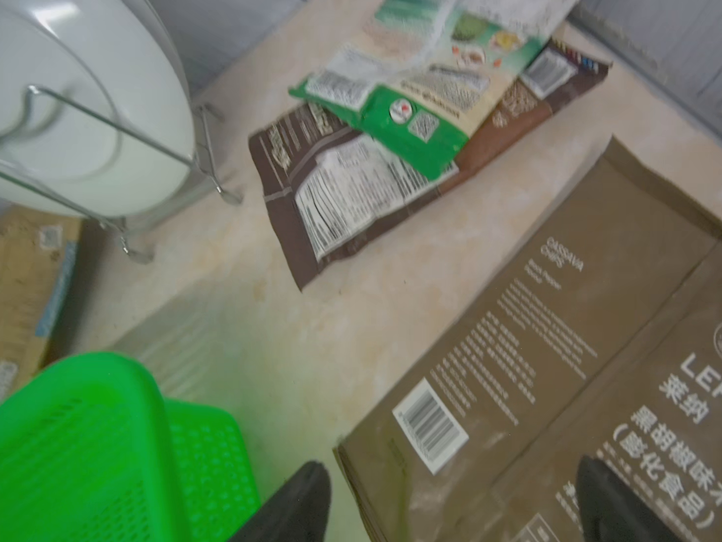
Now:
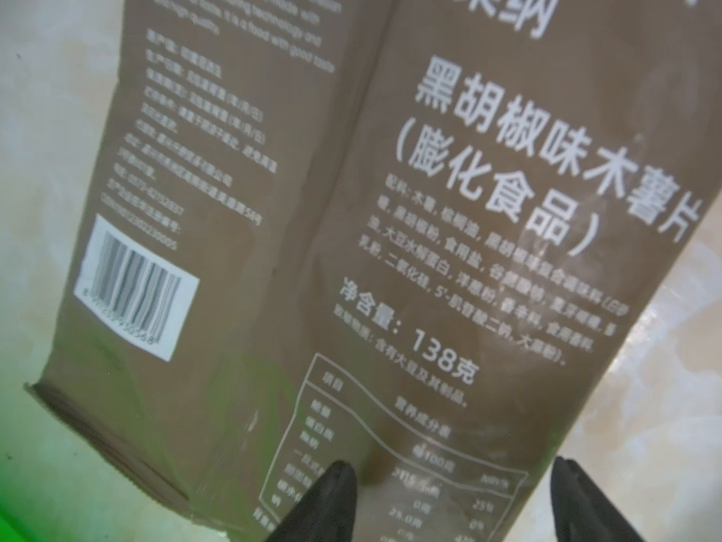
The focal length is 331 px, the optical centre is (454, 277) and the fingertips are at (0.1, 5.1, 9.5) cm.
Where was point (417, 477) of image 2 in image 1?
out of view
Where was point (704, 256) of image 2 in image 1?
out of view
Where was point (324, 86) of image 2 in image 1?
[577, 381]
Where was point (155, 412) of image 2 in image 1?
[414, 502]
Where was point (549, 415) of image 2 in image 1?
out of view
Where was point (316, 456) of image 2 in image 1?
out of view
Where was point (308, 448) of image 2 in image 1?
out of view
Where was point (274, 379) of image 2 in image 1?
[507, 520]
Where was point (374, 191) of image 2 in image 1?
[595, 445]
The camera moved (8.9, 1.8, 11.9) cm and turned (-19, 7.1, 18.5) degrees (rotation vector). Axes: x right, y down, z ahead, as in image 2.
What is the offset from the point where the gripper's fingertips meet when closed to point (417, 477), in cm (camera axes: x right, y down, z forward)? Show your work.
In image 1: out of view, so can't triangulate
Estimated depth: about 9.2 cm
Right of the camera: about -1.0 cm
Down from the camera: about 5.2 cm
From the fingertips = (right, down, depth) - fingertips = (-1.0, 5.2, 9.2) - (0.1, 5.1, 9.5) = (-1.1, 0.1, -0.3) cm
Between the fingers? yes
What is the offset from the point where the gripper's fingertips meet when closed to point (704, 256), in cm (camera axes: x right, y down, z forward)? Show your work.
In image 1: out of view, so can't triangulate
Estimated depth: about 9.9 cm
Right of the camera = (x - centre x) * depth / focal length = (704 - 454) * 9.9 / 331 = 7.5 cm
Down from the camera = (y - centre y) * depth / focal length = (256 - 277) * 9.9 / 331 = -0.6 cm
From the fingertips = (right, down, depth) - fingertips = (7.5, -0.6, 9.9) - (0.1, 5.1, 9.5) = (7.4, -5.7, 0.4) cm
Between the fingers? no
